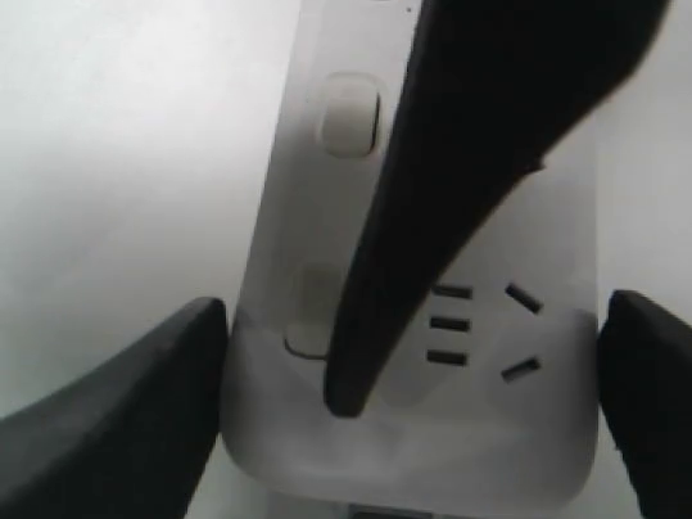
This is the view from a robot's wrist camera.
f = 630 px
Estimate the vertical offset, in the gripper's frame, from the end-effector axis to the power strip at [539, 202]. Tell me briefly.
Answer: 3.0 cm up in the tool frame.
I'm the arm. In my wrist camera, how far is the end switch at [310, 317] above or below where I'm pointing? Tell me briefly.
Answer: 1.5 cm up relative to the gripper axis.
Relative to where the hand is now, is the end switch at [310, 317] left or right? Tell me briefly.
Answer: Should be left.
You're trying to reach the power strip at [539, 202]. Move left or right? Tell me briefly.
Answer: Right, as far as I can tell.
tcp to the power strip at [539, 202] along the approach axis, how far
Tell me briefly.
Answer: About 0.9 cm along the axis.
